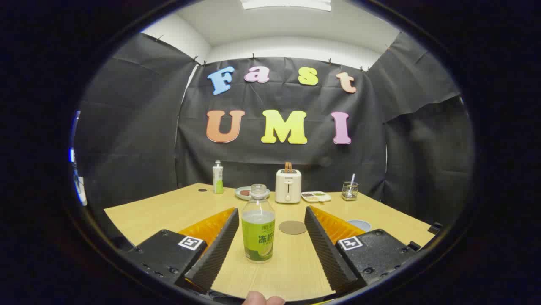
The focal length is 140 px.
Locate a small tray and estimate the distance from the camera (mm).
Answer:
(315, 196), 663 mm

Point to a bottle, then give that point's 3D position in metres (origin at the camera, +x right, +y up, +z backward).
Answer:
(258, 225), at (-0.024, -0.120, -0.178)

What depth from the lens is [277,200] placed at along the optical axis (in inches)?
24.50

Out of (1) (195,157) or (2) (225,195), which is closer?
(2) (225,195)

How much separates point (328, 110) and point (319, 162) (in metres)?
0.466

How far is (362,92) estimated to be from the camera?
932 mm

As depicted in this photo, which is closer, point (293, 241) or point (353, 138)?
point (293, 241)

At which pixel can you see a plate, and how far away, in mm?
[239, 195], 644 mm

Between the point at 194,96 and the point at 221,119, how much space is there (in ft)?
1.249

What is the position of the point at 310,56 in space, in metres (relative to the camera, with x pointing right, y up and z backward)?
(0.367, 1.145, -0.983)

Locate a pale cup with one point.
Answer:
[359, 225]

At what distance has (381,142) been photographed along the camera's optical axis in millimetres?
896

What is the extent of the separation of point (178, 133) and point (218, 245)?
1091 mm

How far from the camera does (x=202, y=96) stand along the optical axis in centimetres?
93.3

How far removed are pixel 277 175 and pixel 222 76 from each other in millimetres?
1081

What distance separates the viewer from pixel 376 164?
89.6cm

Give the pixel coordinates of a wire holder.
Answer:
(349, 190)

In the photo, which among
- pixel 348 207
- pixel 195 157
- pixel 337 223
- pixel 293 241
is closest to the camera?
pixel 337 223

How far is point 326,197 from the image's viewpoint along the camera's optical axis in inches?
25.24

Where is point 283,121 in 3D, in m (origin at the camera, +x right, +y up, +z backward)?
(0.069, 0.280, -0.965)

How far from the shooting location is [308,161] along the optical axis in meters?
0.936

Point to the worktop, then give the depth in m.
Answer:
(169, 212), 0.343 m
